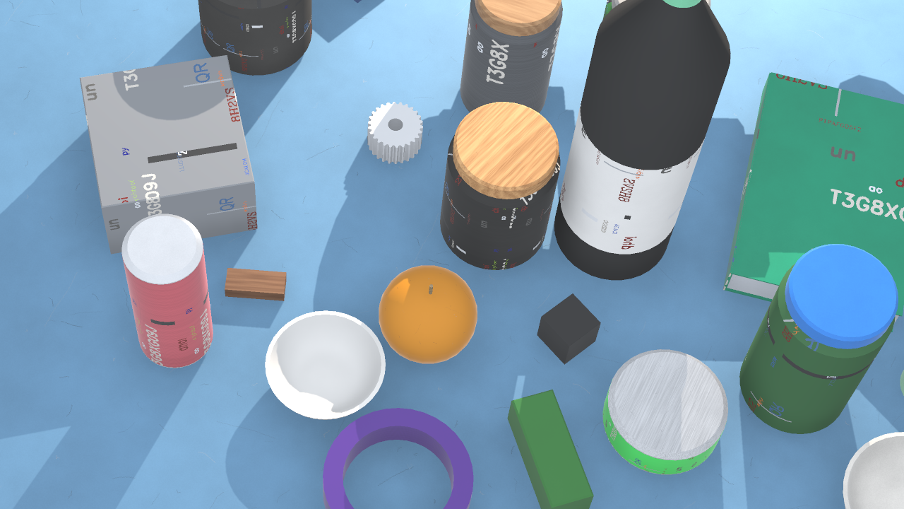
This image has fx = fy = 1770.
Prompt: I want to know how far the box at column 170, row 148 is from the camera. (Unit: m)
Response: About 1.28 metres.

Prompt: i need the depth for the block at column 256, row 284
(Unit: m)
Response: About 1.29 metres from the camera.

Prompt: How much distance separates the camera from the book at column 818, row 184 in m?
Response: 1.35 metres, roughly.

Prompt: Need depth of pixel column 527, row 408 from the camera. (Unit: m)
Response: 1.23 metres or so.

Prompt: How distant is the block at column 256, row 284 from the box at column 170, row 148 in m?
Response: Roughly 0.12 metres in a straight line.

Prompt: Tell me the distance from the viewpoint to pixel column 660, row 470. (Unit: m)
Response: It's about 1.24 metres away.

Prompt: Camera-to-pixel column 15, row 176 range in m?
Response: The depth is 1.33 metres.

